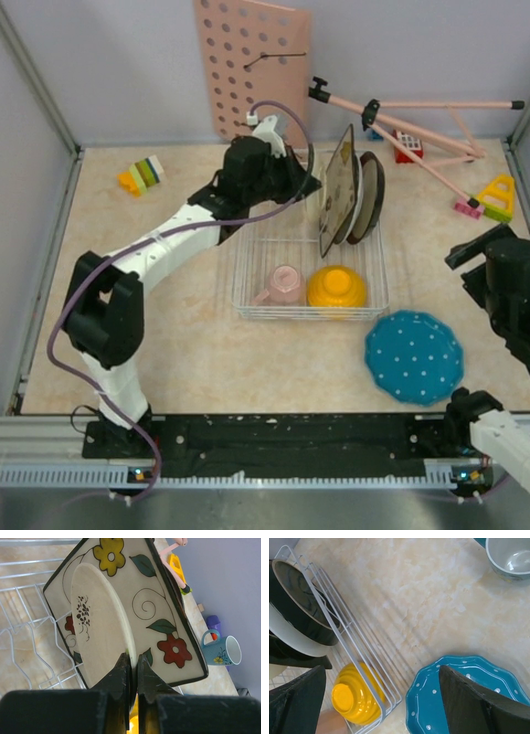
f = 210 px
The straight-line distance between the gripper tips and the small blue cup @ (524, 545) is 0.31 m.
